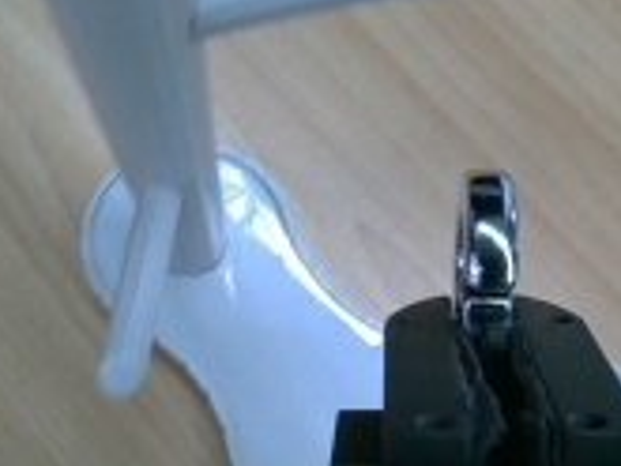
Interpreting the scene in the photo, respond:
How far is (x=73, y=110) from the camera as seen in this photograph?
0.851 ft

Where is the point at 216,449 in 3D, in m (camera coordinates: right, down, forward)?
(-0.026, 0.062, 0.234)

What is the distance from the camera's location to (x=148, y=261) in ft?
0.488

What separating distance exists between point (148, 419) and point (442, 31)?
0.154m

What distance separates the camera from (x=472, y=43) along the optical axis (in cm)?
27.3

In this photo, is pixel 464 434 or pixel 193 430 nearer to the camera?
pixel 464 434

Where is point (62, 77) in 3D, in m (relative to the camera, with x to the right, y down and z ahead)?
(-0.073, -0.046, 0.262)

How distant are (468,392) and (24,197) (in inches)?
7.66

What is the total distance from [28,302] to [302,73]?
10.8 cm

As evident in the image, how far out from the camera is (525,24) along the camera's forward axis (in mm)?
276

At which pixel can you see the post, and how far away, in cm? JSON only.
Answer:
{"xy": [122, 39], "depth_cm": 11.9}

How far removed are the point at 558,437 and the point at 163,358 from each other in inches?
7.01

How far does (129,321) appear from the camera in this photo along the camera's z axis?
138 millimetres

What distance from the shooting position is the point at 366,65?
0.269 meters

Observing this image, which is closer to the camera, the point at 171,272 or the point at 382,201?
the point at 171,272

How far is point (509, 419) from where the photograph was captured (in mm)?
90

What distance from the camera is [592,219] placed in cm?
25.9

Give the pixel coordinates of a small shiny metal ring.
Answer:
[487, 246]

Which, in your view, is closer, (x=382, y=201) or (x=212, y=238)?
(x=212, y=238)
